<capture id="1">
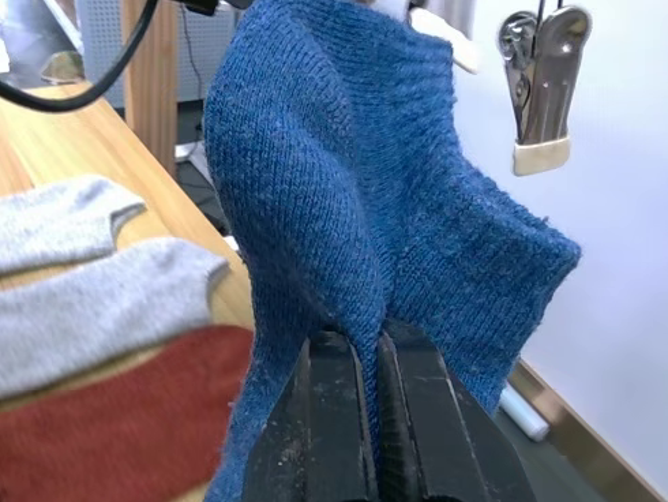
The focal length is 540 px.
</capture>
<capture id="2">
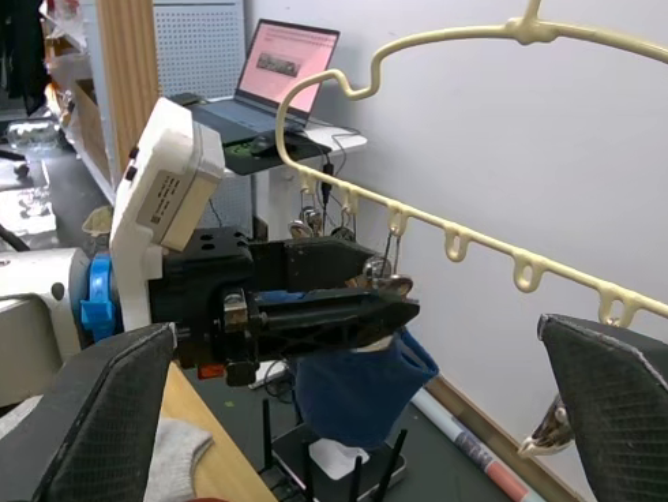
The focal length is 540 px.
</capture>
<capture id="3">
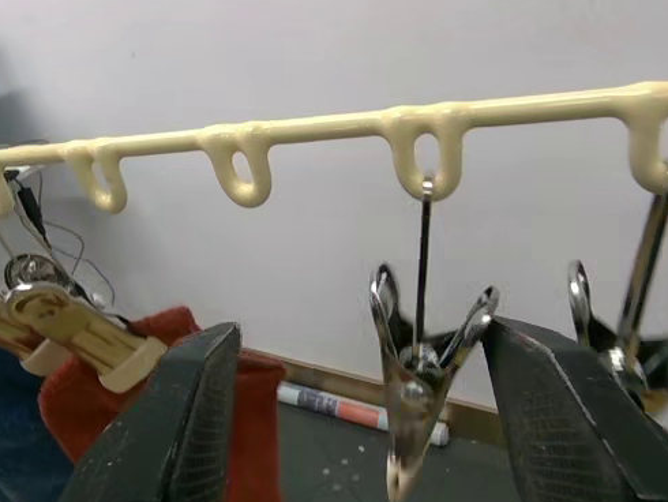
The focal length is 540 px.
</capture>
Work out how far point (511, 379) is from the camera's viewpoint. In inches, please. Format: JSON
{"answer_in": 3.7}
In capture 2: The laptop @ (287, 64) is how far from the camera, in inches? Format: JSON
{"answer_in": 55.0}
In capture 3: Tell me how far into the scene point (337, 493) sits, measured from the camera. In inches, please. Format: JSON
{"answer_in": 38.9}
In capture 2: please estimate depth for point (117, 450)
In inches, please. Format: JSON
{"answer_in": 2.9}
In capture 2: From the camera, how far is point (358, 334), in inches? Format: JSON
{"answer_in": 8.6}
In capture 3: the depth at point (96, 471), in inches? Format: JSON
{"answer_in": 2.4}
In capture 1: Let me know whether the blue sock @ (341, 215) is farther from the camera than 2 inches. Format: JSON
{"answer": true}
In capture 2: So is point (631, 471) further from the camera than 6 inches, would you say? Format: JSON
{"answer": false}
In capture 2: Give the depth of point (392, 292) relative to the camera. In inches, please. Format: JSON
{"answer_in": 8.9}
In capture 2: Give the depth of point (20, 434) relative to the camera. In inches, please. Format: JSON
{"answer_in": 2.5}
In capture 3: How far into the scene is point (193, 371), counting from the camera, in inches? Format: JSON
{"answer_in": 3.0}
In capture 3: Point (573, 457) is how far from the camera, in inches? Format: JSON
{"answer_in": 2.8}
